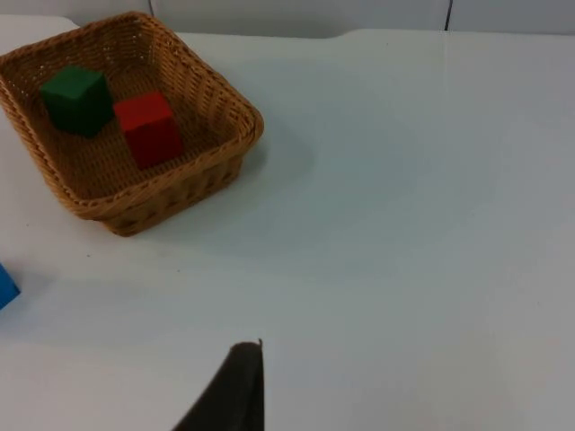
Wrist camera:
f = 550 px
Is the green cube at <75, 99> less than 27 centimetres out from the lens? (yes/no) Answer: no
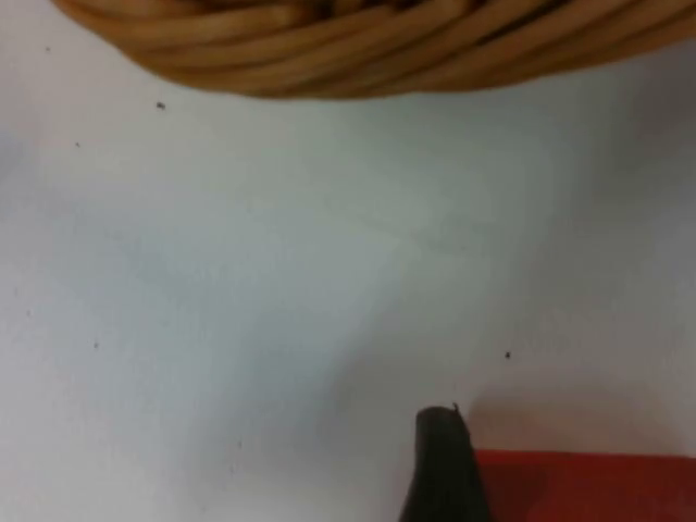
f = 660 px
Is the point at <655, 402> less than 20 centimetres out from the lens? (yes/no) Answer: yes
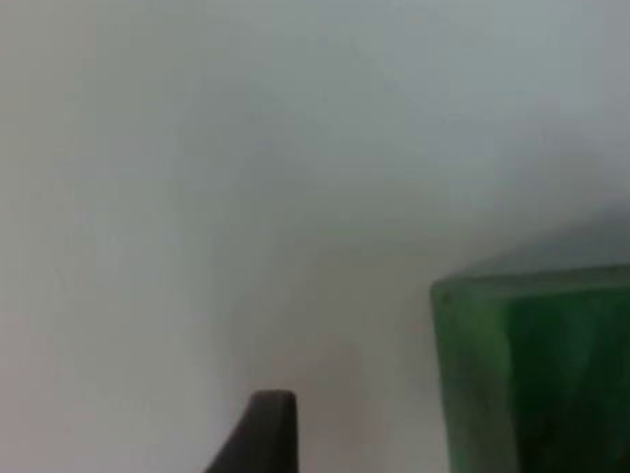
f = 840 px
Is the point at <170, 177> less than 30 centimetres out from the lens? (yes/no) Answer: yes
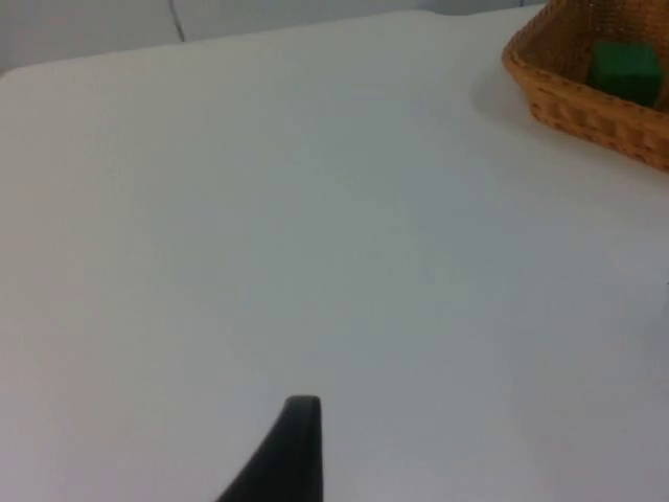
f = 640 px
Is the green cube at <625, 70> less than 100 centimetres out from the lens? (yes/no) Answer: yes
